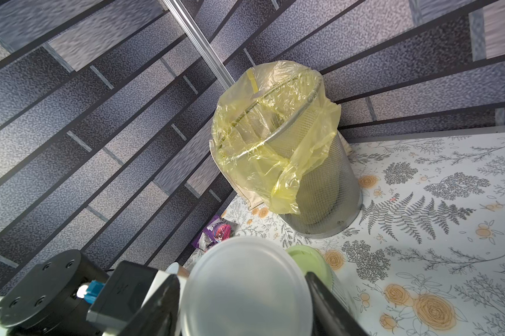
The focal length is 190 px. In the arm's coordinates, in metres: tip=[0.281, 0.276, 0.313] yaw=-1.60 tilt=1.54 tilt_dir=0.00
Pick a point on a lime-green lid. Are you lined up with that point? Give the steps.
Lime-green lid: pixel (309, 262)
Going straight down, the gripper lands at: (239, 284)
Error right in the picture ≈ -0.006 m (measured parallel to the ground, though from here the point appears right of the landing spot)
Error up in the picture ≈ 0.120 m
Picture right, in the arm's axes = (cos(yaw), sin(yaw)) = (cos(-1.60), sin(-1.60)) = (-0.029, -1.000)
Picture up, in the arm's axes = (-sin(yaw), cos(yaw)) = (1.000, -0.029)
Move = error right · picture right + error up · picture up = -0.006 · (-0.029, -1.000) + 0.120 · (1.000, -0.029) = (0.120, 0.003) m
New position = tip + move = (0.281, 0.276) + (0.120, 0.003) = (0.401, 0.279) m
Distance to move = √(0.120² + 0.003²) = 0.120 m
Lined up (within 0.02 m)? 0.120 ≥ 0.02, so no
